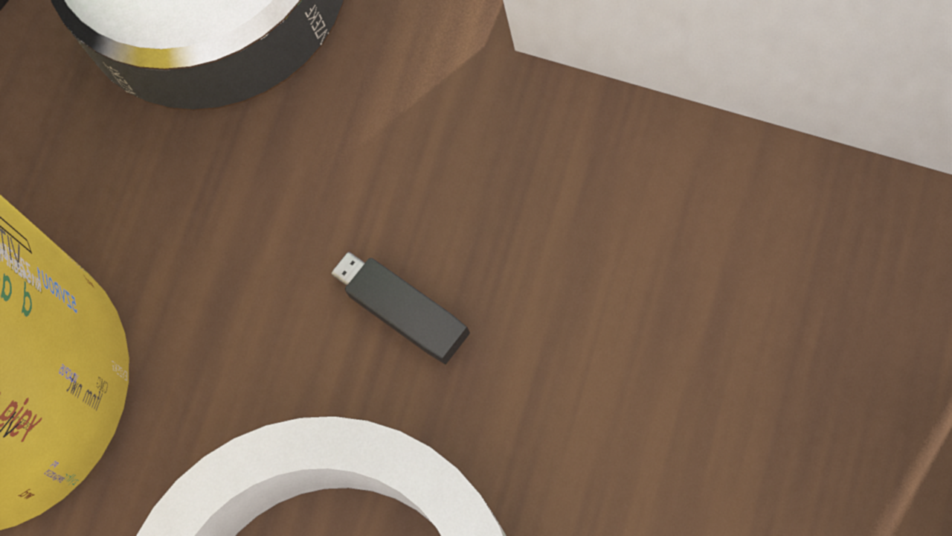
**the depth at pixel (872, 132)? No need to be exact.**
About 407 mm

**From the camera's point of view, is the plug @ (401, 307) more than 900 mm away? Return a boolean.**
False

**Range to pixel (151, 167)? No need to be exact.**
About 447 mm

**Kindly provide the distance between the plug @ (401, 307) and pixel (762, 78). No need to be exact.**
About 115 mm

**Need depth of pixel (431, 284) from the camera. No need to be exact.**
About 422 mm

